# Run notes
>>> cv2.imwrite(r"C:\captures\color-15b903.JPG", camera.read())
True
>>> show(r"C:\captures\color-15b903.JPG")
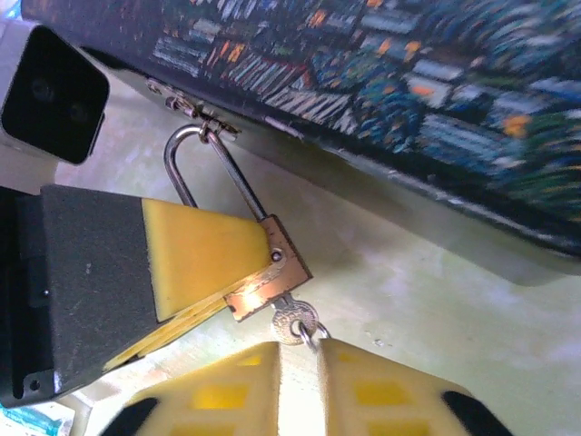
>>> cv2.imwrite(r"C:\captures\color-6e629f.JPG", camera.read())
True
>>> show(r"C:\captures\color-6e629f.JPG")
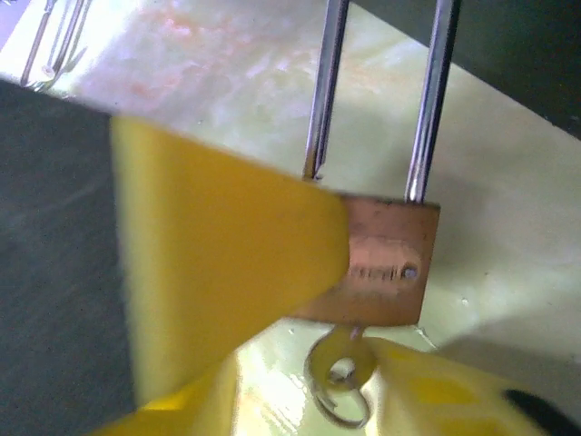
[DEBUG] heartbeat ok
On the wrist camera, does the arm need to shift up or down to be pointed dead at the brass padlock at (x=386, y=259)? up
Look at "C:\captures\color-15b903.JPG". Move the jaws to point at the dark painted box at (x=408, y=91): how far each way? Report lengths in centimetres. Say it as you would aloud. right: two centimetres / up: seven centimetres
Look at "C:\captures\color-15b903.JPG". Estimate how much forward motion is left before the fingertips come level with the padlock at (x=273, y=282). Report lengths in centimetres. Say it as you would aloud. three centimetres
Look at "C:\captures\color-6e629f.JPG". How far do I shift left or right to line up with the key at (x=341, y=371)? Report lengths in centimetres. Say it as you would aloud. right: one centimetre
